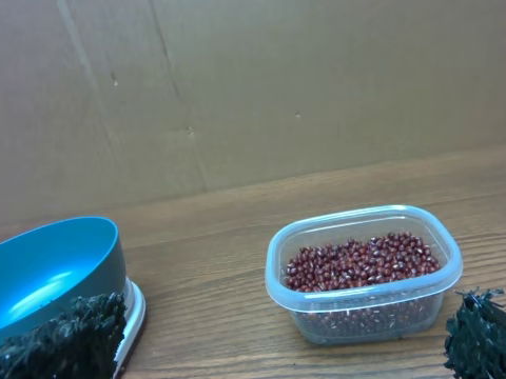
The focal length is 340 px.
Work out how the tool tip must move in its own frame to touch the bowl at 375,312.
right 6.4 centimeters, down 12.5 centimeters, forward 12.8 centimeters
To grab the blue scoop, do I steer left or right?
left
